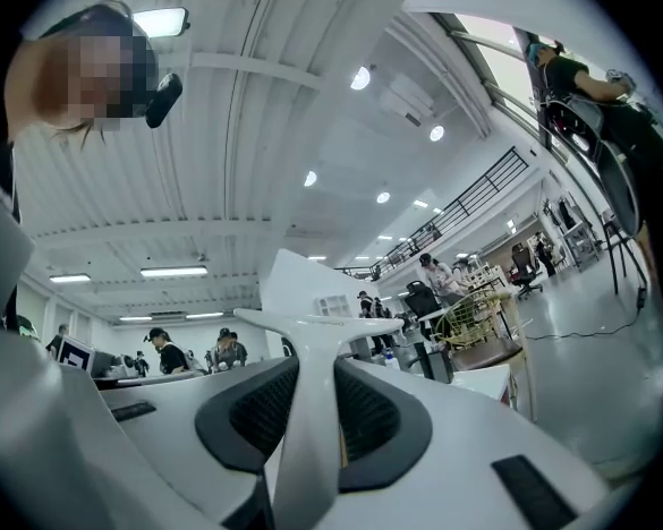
So is the spot at x=416, y=144 further from the camera than 780 cm, would you say? No.
Please report the distance between the lens and the spot at x=365, y=147. ~470 cm.
How far is the spot at x=197, y=250 from where the picture was taken? ~239 cm.
how far between the spot at x=410, y=131 and the spot at x=458, y=247 ~407 cm.
Quick sanity check: the spot at x=458, y=247 more than 1000 cm out from the camera? No.
checking depth order, the spot at x=368, y=133 or the spot at x=221, y=274 nearer the camera? The spot at x=221, y=274.
camera to the spot at x=410, y=131 distance pls ~424 cm.
